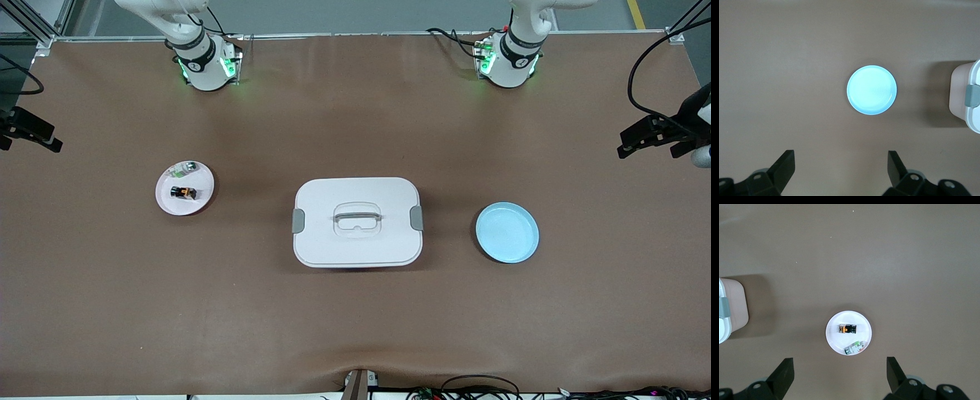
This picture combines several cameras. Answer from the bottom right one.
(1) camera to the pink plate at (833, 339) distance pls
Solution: ~64.8 centimeters
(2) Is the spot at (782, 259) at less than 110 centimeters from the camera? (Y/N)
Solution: Y
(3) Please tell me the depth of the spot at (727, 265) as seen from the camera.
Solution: ~62.8 centimeters
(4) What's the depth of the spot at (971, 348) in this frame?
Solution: ~64.6 centimeters
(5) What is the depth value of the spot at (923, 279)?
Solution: ~61.8 centimeters
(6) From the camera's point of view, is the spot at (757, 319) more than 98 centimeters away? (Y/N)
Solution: N
